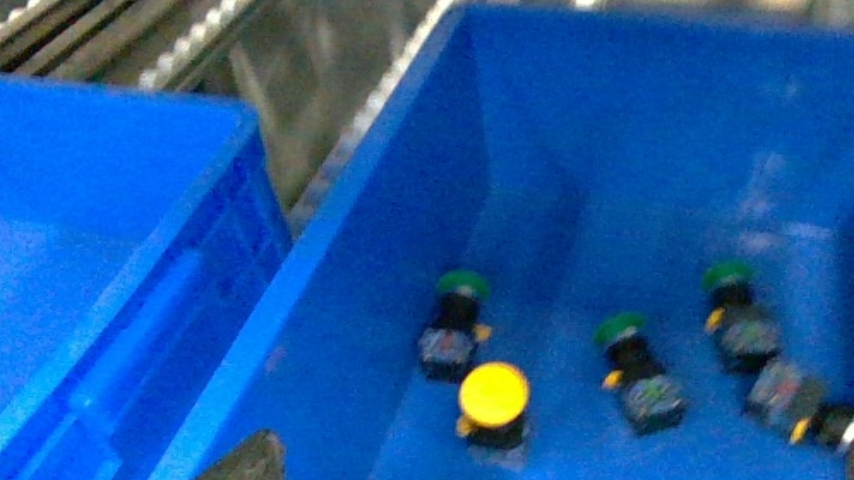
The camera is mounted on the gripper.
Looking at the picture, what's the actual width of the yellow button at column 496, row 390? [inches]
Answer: 1.6 inches
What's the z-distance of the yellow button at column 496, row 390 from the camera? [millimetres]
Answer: 402 millimetres
